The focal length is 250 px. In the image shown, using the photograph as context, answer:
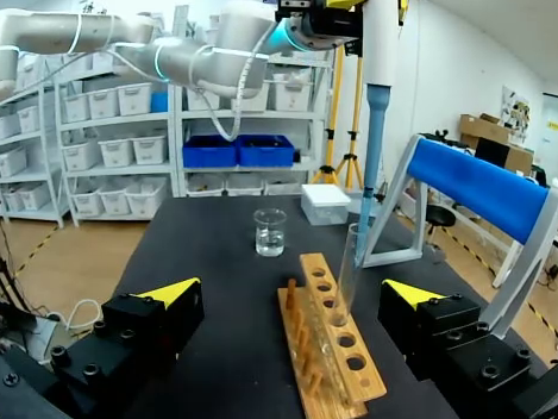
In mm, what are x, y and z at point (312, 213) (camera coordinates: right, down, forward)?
(84, 11, 633)

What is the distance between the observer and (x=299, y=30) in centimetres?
27.0

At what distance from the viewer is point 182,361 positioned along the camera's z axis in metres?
0.28

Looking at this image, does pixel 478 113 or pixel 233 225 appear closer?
pixel 233 225

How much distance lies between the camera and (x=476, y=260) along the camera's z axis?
5.438ft

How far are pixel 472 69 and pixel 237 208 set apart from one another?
3.71 meters

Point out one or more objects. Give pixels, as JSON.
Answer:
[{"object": "clear test tube", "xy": [350, 268]}]

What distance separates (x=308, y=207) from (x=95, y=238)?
2022mm

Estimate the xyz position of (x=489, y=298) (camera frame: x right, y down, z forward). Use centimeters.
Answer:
(147.8, 66.6, 123.2)

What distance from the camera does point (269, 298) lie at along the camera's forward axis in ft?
1.34

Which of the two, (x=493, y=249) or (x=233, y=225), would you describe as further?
(x=493, y=249)

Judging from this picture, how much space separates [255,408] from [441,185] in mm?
396

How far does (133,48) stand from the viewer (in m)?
0.42

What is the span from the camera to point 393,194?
1.383 feet

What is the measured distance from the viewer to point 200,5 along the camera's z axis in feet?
5.53

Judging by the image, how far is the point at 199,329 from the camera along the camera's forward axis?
0.33 meters

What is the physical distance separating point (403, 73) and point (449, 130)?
41.14 inches

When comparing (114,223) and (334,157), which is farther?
(334,157)
